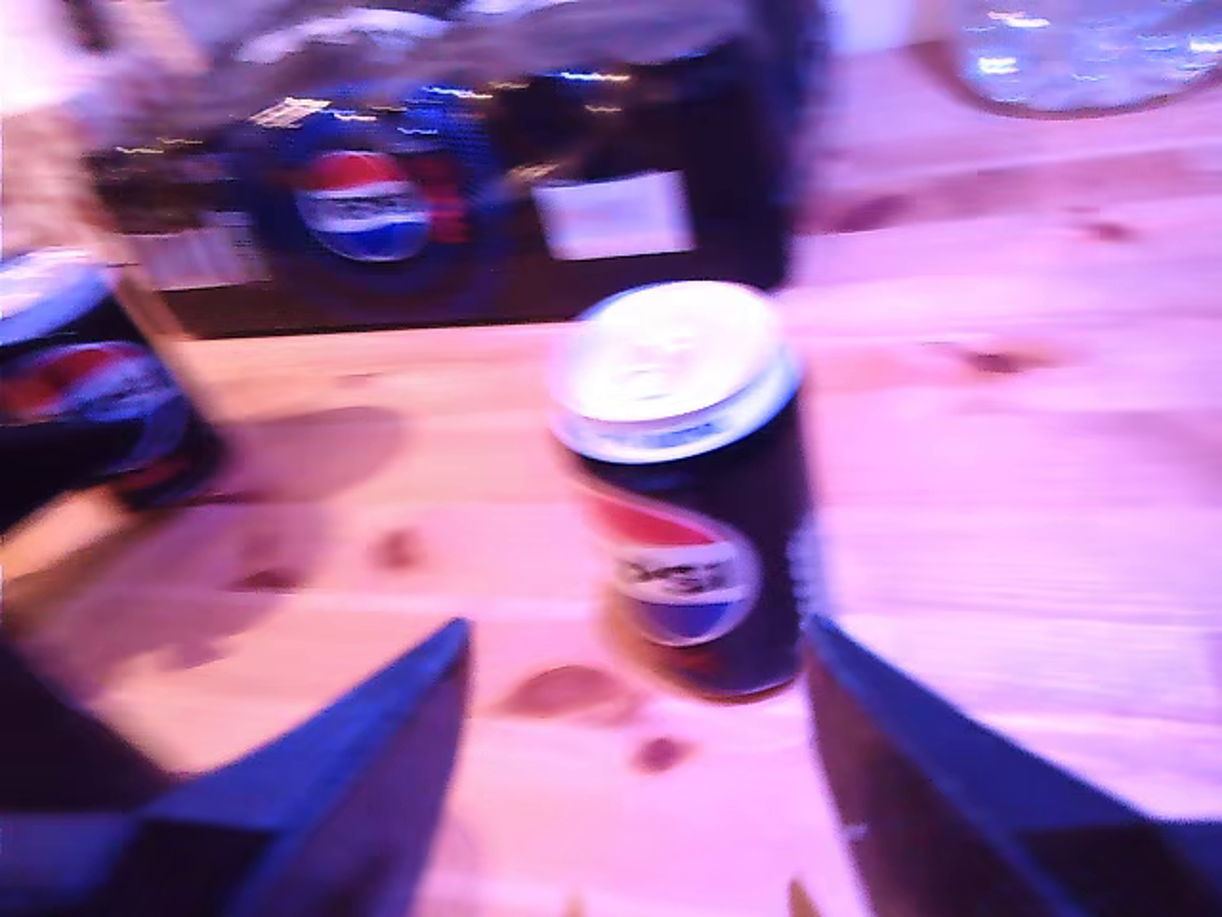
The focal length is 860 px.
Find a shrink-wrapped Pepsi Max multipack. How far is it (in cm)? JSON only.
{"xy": [485, 161], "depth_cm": 39.5}
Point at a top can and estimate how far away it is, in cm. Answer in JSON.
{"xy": [673, 371], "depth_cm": 20.3}
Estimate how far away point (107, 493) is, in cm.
40.5
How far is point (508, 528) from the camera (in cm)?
34.4
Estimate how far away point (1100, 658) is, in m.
0.244
